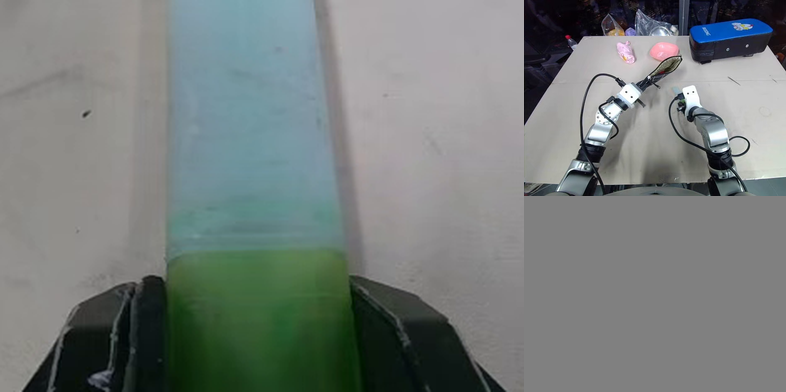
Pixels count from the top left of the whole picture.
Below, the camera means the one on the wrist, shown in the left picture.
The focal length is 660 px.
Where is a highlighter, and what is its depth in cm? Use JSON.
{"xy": [252, 192], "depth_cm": 9.7}
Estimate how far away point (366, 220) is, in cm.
11.5
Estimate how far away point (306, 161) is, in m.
0.099
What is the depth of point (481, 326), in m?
0.105
